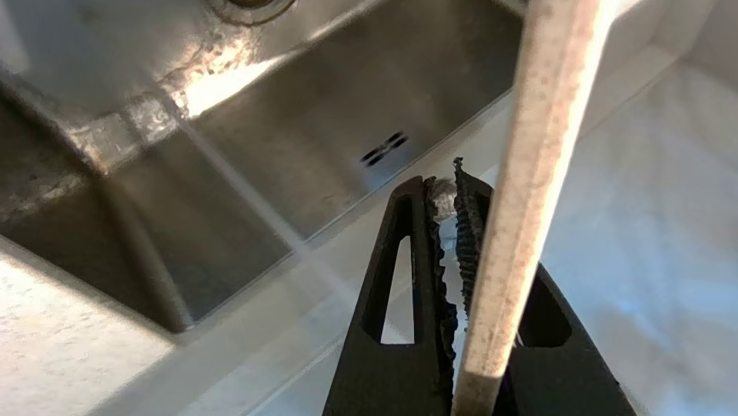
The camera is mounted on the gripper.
Input: Of the steel sink at (335,85) and the spot at pixel (294,280), which sits deeper in the scene?
Output: the steel sink at (335,85)
Input: the depth at the spot at pixel (248,178)? (in mm)
Output: 497 mm
Input: Given the spot at pixel (223,9) and the spot at pixel (673,159), return the one closer to the camera.
Output: the spot at pixel (223,9)
Input: How far back from the lens is the spot at pixel (686,372)? (in mm)
Output: 448 mm
Input: If I'm looking through this camera, how far away is the spot at pixel (337,68)? (in mm)
Output: 547 mm
Input: Compute the depth of the spot at pixel (728,65) in camera coordinates. (in mm)
Output: 588 mm
Input: Find the real distance, not the image one, between the steel sink at (335,85) and the spot at pixel (728,65). (in mm)
Output: 490 mm
